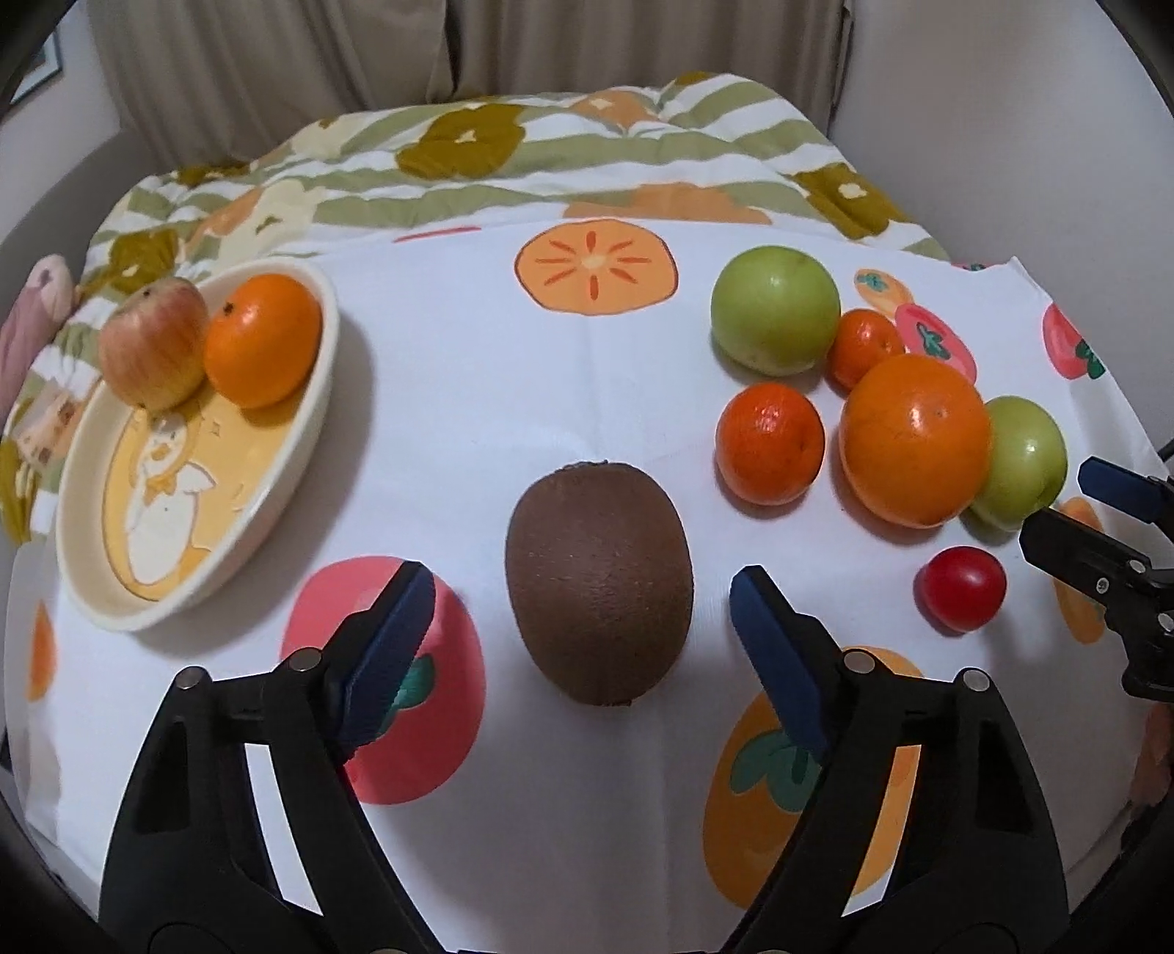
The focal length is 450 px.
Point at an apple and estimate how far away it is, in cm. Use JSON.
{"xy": [776, 303], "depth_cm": 14.5}
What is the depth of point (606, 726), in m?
0.113
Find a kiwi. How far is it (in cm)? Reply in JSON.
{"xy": [596, 548], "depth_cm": 10.5}
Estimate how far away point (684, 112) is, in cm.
77.6
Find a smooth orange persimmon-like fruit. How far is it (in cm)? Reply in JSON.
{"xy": [915, 425], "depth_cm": 11.3}
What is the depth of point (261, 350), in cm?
13.9
